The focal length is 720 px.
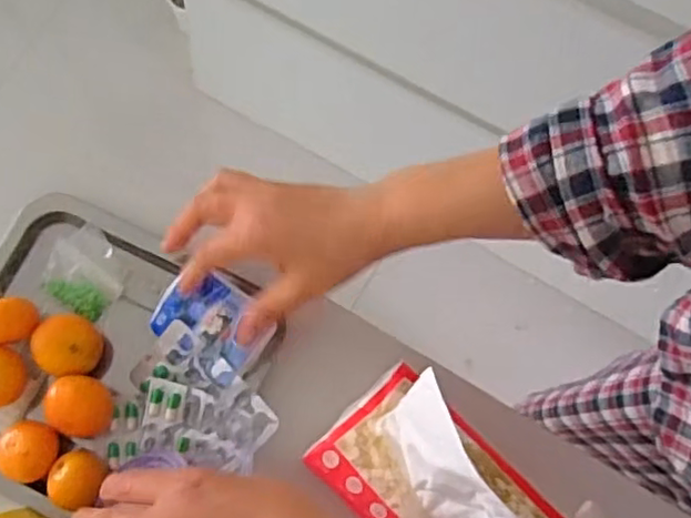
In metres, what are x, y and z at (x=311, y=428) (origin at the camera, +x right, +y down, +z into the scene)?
(-0.024, 0.115, 0.478)

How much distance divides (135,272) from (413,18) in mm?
610

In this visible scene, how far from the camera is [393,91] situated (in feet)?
3.65

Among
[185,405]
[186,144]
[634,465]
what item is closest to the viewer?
[185,405]

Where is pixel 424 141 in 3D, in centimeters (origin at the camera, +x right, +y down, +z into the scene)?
(11.9, -18.3, 116.4)

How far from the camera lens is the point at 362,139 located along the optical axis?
124.2 cm

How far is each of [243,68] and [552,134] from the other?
37.06 inches

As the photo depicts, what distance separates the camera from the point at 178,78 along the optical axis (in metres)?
1.50

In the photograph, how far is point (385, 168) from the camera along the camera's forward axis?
4.131 feet

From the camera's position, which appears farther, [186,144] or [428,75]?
[186,144]

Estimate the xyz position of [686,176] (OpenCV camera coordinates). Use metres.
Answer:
(0.161, -0.038, 0.370)

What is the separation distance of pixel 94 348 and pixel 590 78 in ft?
2.15

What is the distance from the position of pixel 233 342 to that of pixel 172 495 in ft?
0.44

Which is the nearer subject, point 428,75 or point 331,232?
point 331,232

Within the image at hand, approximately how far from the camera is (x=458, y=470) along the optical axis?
0.37m

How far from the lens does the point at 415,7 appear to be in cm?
94.3

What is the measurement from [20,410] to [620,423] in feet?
1.68

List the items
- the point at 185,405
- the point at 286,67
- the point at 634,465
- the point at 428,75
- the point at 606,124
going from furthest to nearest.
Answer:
1. the point at 286,67
2. the point at 428,75
3. the point at 634,465
4. the point at 185,405
5. the point at 606,124

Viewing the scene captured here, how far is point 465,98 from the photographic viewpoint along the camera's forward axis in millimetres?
1046

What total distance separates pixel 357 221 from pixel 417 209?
34 mm

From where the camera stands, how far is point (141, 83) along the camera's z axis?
1.54m

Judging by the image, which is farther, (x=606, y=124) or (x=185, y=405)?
(x=185, y=405)

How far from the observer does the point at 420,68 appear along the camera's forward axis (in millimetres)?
1042
